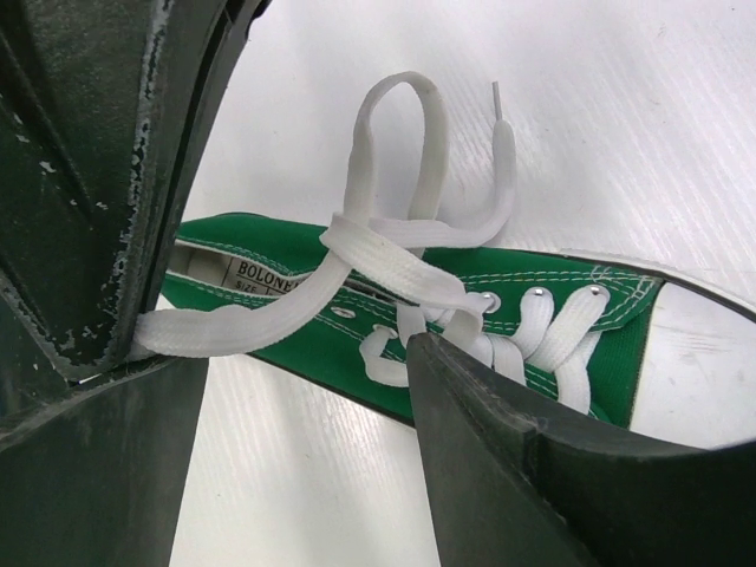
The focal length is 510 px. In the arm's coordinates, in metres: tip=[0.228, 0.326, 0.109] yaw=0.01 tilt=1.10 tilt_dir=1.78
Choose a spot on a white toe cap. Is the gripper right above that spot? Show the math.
White toe cap: at (724, 389)
Where the gripper would land: (304, 343)
Gap right in the picture ≈ 0.120 m
Gap up in the picture ≈ -0.012 m
Picture right, in the arm's axes = (cos(yaw), sin(yaw)) = (cos(0.01), sin(0.01)) = (1.000, 0.010)
Picture up, in the arm's axes = (-sin(yaw), cos(yaw)) = (-0.010, 1.000)
Move = gap right × picture right + gap up × picture up = 0.120 × (1.000, 0.010) + (-0.012) × (-0.010, 1.000) = (0.120, -0.011) m
Target = tip + move = (0.228, 0.326) + (0.120, -0.011) = (0.348, 0.315) m
Distance to move = √(0.120² + (-0.011)²) = 0.121 m
Lined up (within 0.02 m)? 0.121 ≥ 0.02, so no
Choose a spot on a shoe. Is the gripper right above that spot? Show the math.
Shoe: at (613, 336)
Where the gripper would land: (304, 343)
Gap right in the picture ≈ 0.090 m
Gap up in the picture ≈ 0.005 m
Picture right, in the arm's axes = (cos(yaw), sin(yaw)) = (cos(0.01), sin(0.01)) = (1.000, 0.010)
Picture up, in the arm's axes = (-sin(yaw), cos(yaw)) = (-0.010, 1.000)
Move = gap right × picture right + gap up × picture up = 0.090 × (1.000, 0.010) + 0.005 × (-0.010, 1.000) = (0.090, 0.006) m
Target = tip + move = (0.228, 0.326) + (0.090, 0.006) = (0.318, 0.332) m
Distance to move = √(0.090² + 0.006²) = 0.090 m
Lined up (within 0.02 m)? 0.090 ≥ 0.02, so no
